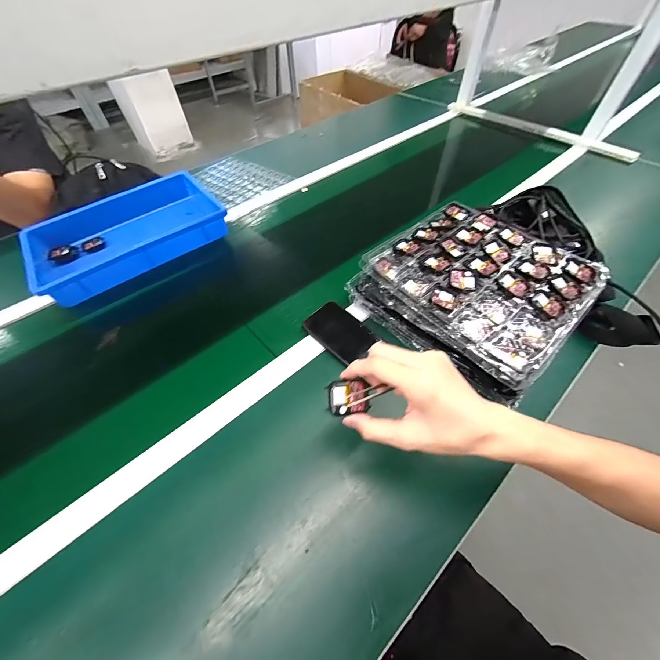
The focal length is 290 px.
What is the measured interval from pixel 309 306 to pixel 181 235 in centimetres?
30.5

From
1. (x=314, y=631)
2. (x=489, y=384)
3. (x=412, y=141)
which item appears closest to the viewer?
(x=314, y=631)

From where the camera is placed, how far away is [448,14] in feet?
6.262

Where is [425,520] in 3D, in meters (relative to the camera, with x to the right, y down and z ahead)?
(0.143, 0.286, 0.434)

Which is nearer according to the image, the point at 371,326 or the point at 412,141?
the point at 371,326

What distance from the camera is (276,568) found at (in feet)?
1.056

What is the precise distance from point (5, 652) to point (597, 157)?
150.4cm

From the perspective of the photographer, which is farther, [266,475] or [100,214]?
[100,214]

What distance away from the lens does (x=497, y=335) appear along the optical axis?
0.394 metres

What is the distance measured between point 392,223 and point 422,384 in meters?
1.293

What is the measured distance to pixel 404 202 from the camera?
135.2cm

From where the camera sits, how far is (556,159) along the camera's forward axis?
0.864 meters

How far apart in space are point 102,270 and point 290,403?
1.421 ft

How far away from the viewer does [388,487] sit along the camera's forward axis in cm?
45.5

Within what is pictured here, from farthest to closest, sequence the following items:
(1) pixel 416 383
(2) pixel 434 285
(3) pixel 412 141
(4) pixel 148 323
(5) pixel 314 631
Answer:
1. (3) pixel 412 141
2. (4) pixel 148 323
3. (2) pixel 434 285
4. (5) pixel 314 631
5. (1) pixel 416 383

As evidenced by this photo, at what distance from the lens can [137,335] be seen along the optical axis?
1074 mm

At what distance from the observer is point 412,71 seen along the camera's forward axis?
1.689 m

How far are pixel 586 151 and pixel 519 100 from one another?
3.012 ft

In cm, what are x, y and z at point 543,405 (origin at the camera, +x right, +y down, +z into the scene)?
(33.5, 11.9, 45.5)

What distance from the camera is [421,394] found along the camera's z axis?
253 mm

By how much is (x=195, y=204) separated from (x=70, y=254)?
296 mm

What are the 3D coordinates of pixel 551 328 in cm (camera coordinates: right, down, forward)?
(30.2, -0.2, 39.4)

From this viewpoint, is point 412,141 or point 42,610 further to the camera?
point 412,141
